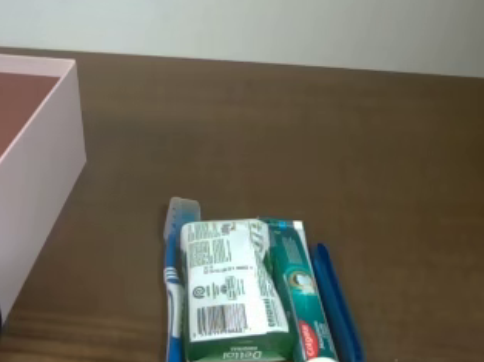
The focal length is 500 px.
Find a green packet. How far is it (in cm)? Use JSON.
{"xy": [235, 319], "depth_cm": 25.6}
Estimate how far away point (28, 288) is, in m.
0.302
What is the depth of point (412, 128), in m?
0.509
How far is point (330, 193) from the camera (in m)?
0.406
